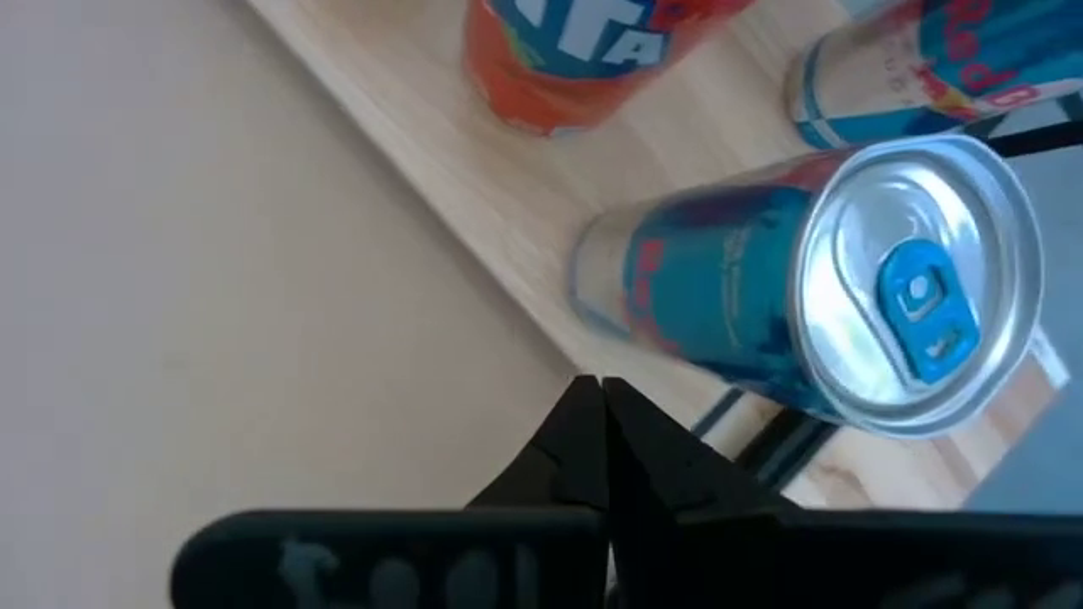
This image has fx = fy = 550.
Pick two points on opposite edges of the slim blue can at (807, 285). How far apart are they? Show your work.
Actual span ~ 4.7 cm
Endpoints: (789, 162), (828, 418)
Apparent span = sqrt((828 - 789)**2 + (418 - 162)**2) = 259 px
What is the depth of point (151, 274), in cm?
19.8
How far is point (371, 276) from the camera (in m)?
0.218
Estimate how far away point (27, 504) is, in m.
0.192
